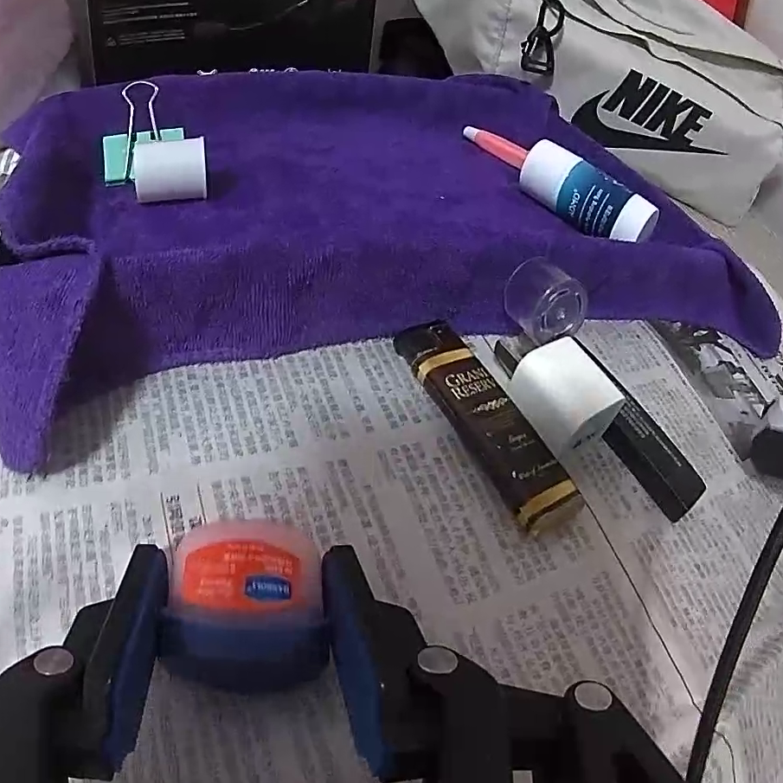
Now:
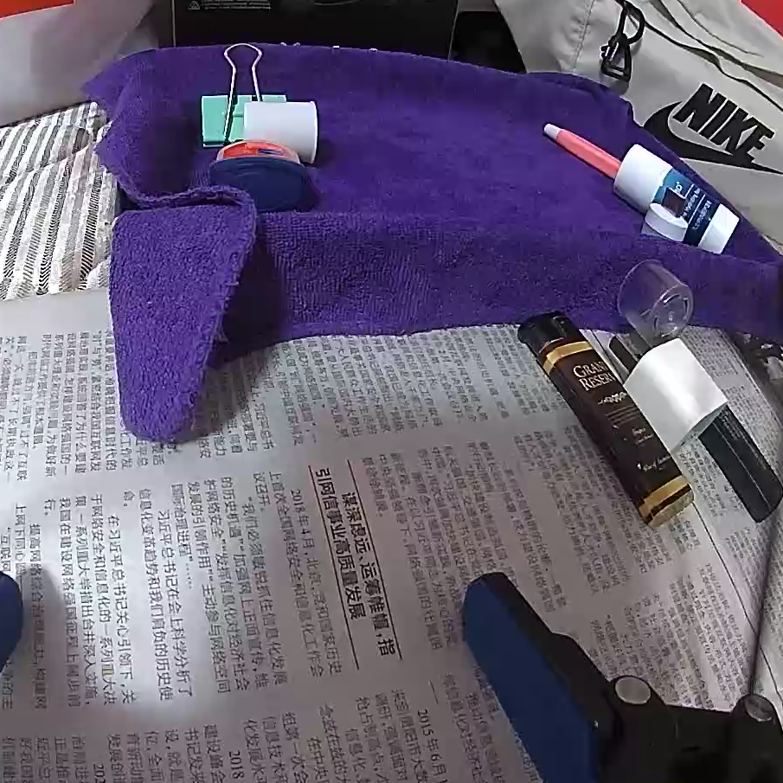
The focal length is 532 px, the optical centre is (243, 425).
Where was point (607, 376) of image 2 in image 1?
[486, 383]
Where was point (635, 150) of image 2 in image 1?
[541, 145]
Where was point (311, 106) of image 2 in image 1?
[198, 141]
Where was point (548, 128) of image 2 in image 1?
[468, 130]
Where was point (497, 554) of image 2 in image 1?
hidden
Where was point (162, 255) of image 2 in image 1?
[21, 307]
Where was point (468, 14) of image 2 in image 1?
[396, 22]
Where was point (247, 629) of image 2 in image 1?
hidden
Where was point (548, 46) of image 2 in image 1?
[470, 47]
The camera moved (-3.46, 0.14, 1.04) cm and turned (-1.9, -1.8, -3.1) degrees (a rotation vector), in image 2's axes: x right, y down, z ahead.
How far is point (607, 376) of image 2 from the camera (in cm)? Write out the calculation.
In image 1: (486, 383)
Lens distortion: too large to triangulate
Depth by eye ≈ 13.8 cm
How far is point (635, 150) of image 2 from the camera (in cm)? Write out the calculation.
In image 1: (541, 145)
Lens distortion: too large to triangulate
Depth by eye ≈ 20.3 cm
